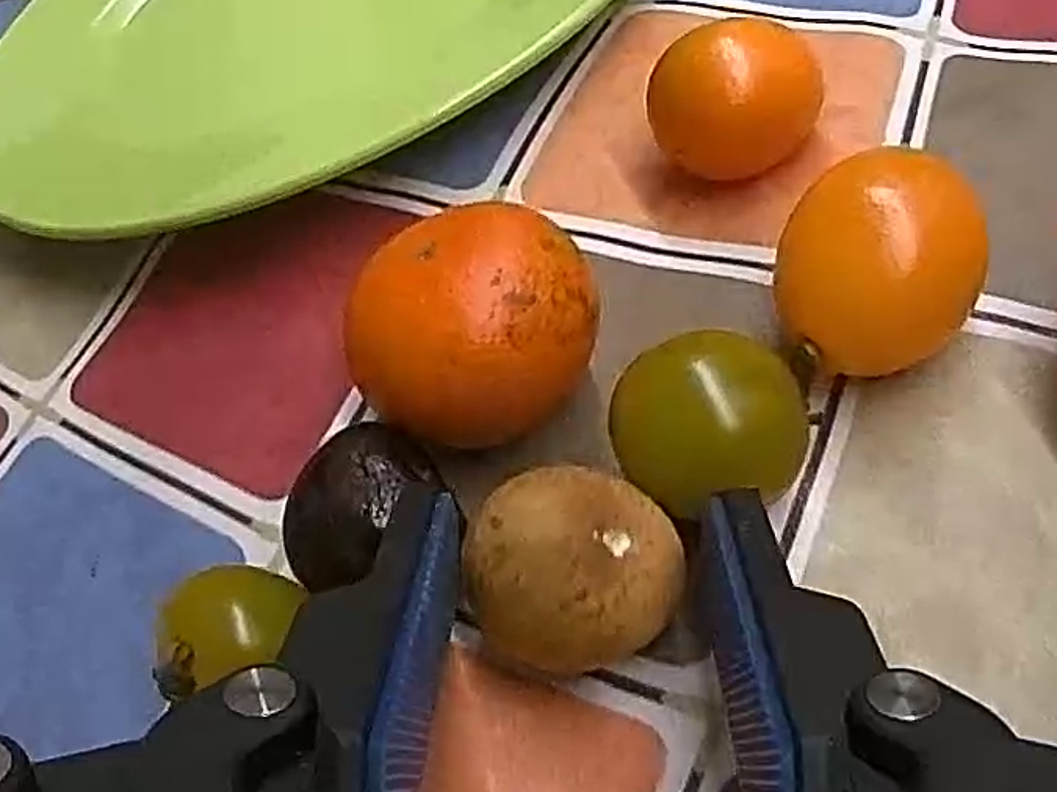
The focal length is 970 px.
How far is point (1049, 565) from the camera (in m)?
0.121
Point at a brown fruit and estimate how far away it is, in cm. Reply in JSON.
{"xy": [572, 567], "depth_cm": 11.4}
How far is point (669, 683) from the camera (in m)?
0.124
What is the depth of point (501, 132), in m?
0.210
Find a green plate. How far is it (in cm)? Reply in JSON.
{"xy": [303, 10], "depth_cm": 26.3}
